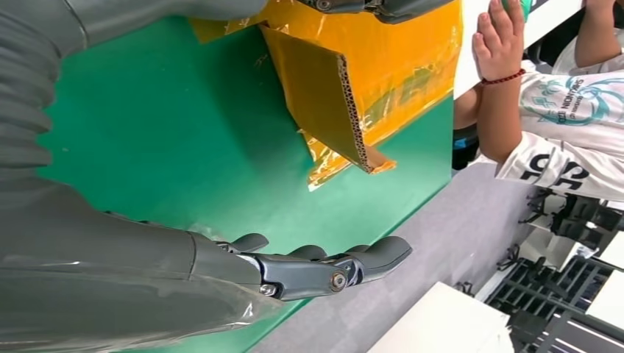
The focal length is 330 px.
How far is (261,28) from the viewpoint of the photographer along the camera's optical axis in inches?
10.57

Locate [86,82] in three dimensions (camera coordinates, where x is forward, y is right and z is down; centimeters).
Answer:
(21.9, -15.2, -6.2)

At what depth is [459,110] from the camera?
21.95 inches

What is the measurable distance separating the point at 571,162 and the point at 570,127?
7.1 cm

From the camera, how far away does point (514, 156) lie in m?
0.565

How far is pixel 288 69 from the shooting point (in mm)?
267

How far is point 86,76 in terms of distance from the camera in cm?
21.8

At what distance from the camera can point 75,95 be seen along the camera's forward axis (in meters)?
0.219

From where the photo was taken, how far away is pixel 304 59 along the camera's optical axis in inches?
9.20

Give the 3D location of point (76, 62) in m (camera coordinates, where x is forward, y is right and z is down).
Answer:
(0.212, -0.153, -0.074)

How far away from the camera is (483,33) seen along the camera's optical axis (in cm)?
46.5

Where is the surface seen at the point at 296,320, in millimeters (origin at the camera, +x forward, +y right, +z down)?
(1233, -58, 544)

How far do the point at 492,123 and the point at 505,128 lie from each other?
0.021 m

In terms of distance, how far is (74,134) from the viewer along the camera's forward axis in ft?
0.745
